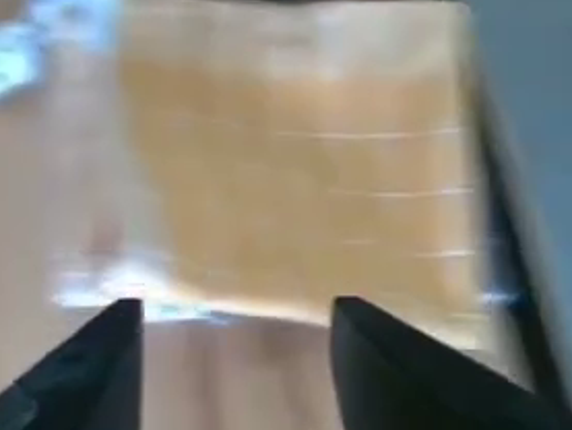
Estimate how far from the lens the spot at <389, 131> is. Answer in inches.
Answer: 15.7 in.
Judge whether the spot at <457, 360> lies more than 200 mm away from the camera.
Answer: No.
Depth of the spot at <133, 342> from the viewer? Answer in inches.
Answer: 3.4 in.
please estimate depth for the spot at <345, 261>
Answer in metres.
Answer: 0.357 m.
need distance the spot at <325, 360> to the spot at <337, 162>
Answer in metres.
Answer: 0.112 m.
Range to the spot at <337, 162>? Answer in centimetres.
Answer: 39.0 cm.
